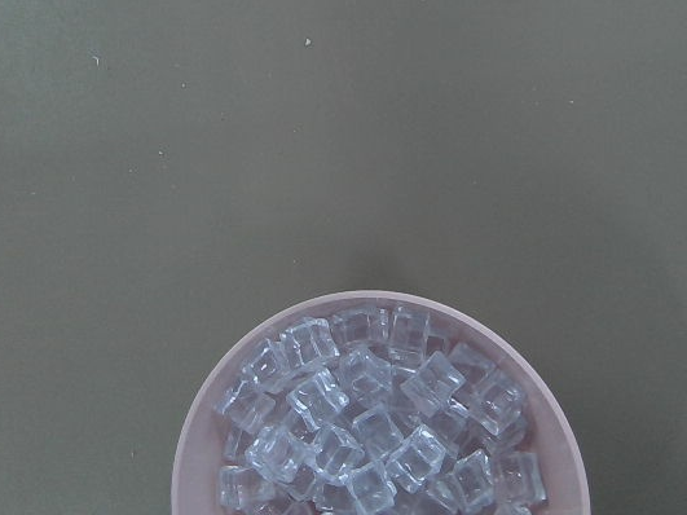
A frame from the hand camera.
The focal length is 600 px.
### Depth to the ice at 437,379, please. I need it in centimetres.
31.8 centimetres

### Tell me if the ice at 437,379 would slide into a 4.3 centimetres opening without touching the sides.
yes

